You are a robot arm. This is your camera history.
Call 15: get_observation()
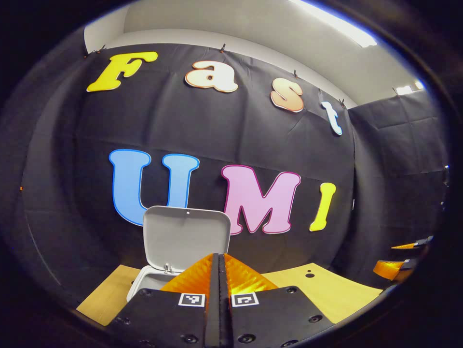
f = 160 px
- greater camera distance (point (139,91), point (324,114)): point (324,114)
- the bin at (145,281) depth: 23.1 centimetres
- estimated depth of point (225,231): 32.1 centimetres
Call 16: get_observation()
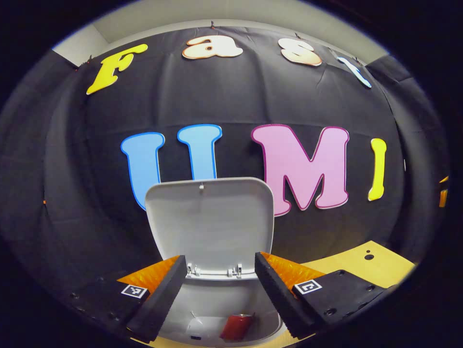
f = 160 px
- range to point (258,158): 43.0 centimetres
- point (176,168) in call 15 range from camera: 49.7 centimetres
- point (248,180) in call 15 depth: 57.6 centimetres
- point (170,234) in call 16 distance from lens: 20.3 centimetres
